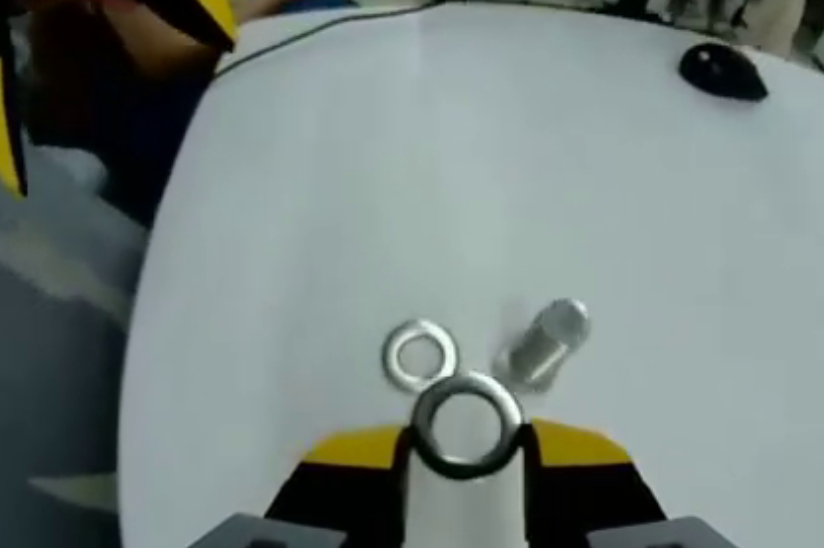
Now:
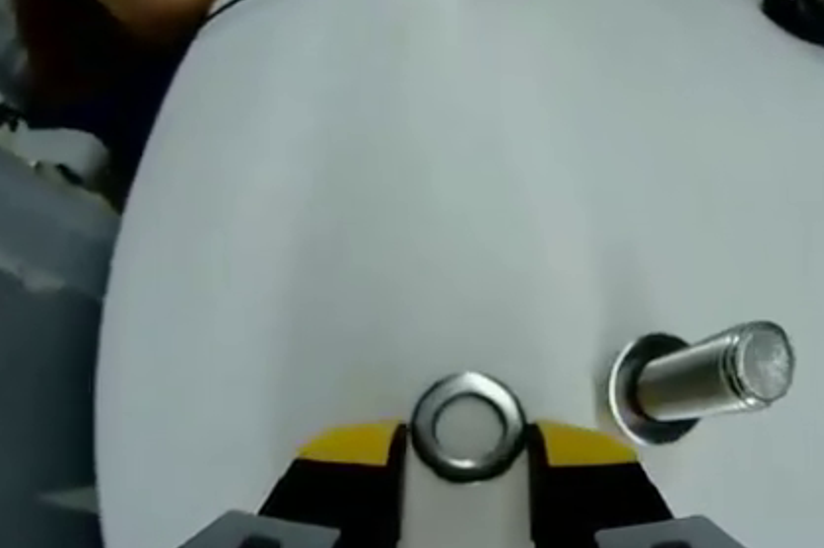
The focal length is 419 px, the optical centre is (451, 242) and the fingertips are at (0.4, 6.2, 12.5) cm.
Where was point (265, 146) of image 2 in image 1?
[268, 191]
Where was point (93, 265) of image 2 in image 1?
[119, 283]
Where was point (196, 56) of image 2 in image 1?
[207, 107]
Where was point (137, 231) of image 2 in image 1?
[160, 257]
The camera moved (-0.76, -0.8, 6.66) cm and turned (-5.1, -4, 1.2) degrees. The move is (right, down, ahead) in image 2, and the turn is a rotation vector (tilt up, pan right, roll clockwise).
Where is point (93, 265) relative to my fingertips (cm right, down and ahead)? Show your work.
Match in image 1: (119, 283)
Lens distortion: too large to triangulate
Estimated depth: about 15.4 cm
Right of the camera: about -18.1 cm
Down from the camera: about 1.1 cm
From the fingertips = (right, down, depth) - fingertips = (-18.1, 1.1, 15.4) - (0.4, 6.2, 12.5) = (-18.5, -5.1, 2.9) cm
Between the fingers? no
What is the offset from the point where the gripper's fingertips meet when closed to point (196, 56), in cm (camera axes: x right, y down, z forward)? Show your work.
Match in image 1: (207, 107)
Lens distortion: too large to triangulate
Estimated depth: about 20.9 cm
Right of the camera: about -16.1 cm
Down from the camera: about -11.8 cm
From the fingertips = (right, down, depth) - fingertips = (-16.1, -11.8, 20.9) - (0.4, 6.2, 12.5) = (-16.5, -18.0, 8.4) cm
Between the fingers? no
